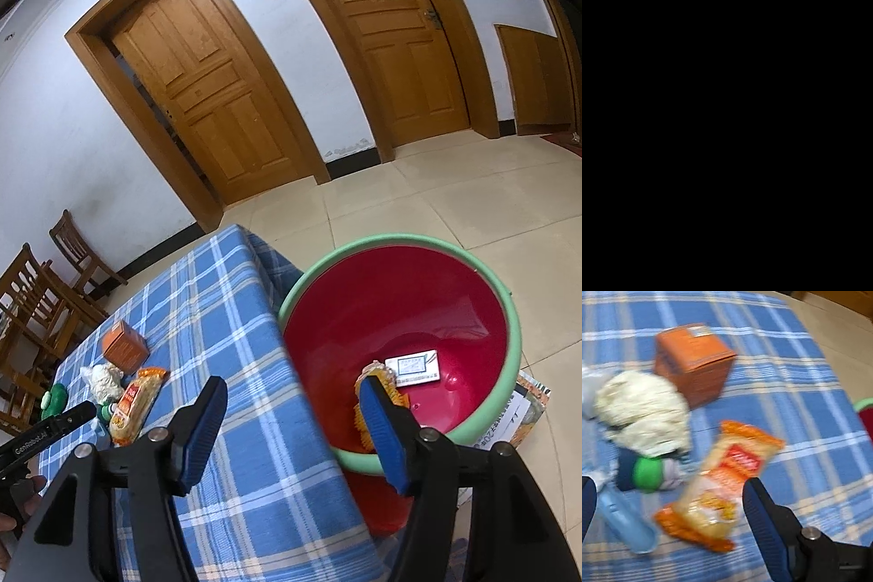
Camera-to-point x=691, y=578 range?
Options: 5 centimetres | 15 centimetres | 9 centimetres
15 centimetres
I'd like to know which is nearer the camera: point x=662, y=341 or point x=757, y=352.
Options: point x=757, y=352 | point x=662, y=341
point x=662, y=341
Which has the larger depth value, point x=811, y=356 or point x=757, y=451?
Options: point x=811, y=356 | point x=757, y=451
point x=811, y=356
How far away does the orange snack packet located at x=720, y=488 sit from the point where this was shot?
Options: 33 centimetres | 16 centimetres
16 centimetres
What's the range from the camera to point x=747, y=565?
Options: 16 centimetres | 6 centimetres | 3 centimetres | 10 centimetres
16 centimetres
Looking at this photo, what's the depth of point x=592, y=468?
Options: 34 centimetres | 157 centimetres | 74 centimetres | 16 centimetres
16 centimetres
